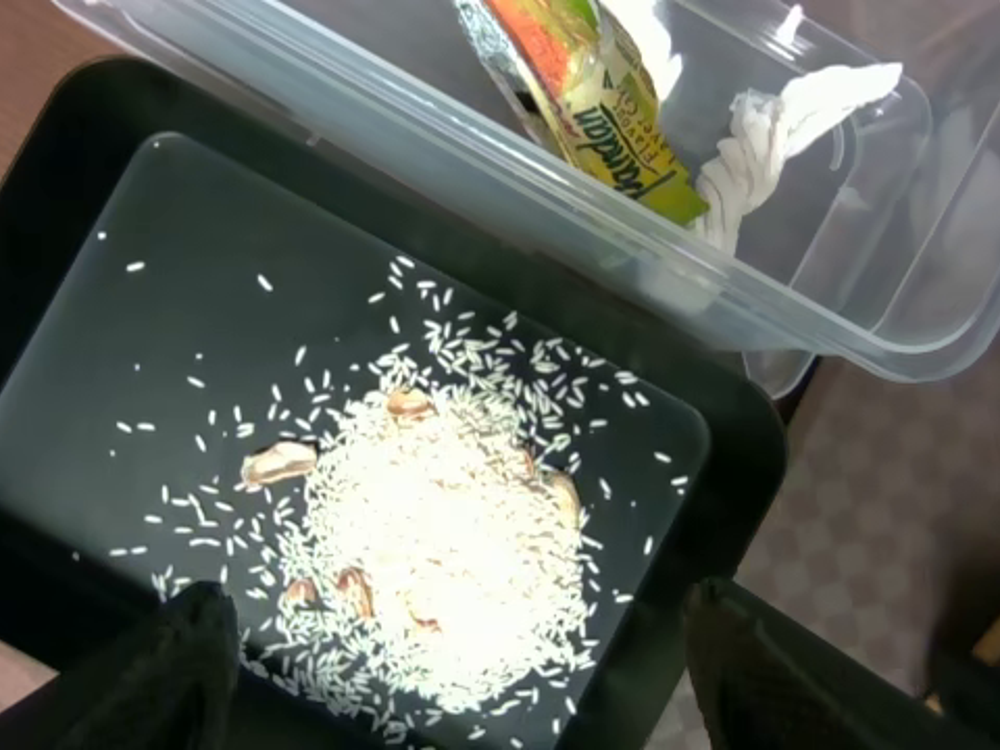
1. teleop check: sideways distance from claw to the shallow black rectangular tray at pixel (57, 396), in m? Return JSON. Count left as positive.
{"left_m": 0.15}
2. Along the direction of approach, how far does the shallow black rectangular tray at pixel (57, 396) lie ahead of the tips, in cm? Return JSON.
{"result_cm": 15}
